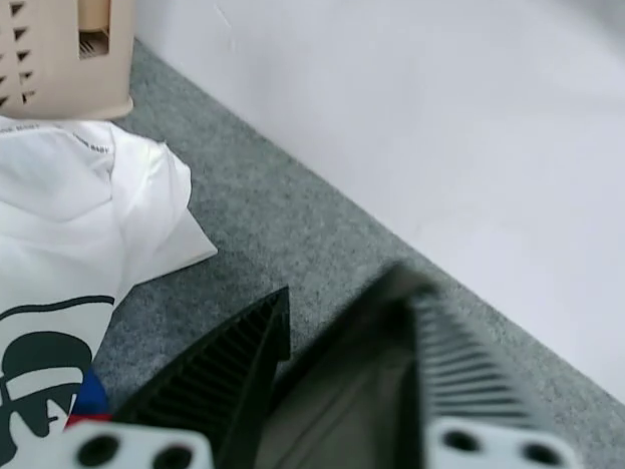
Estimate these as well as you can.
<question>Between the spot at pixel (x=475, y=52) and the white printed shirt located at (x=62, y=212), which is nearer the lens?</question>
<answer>the white printed shirt located at (x=62, y=212)</answer>
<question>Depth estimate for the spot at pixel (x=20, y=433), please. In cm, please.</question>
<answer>17.0 cm</answer>
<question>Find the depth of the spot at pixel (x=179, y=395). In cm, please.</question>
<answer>8.7 cm</answer>
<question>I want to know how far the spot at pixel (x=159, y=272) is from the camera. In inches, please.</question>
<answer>10.9 in</answer>
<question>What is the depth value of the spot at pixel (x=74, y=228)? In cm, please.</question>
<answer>25.2 cm</answer>
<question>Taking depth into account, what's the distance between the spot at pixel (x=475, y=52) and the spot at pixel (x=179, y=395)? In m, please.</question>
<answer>0.314 m</answer>
